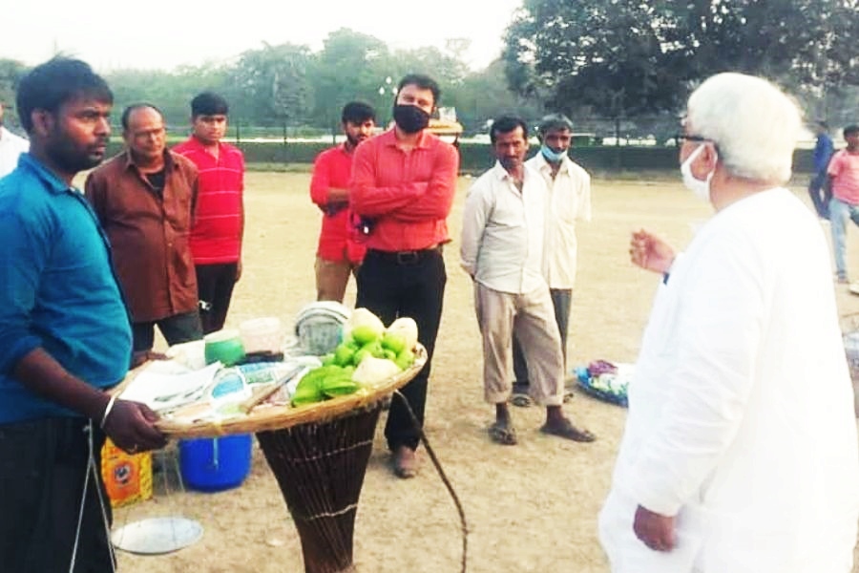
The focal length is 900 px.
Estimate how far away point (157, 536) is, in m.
3.859
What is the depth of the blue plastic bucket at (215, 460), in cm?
432.0
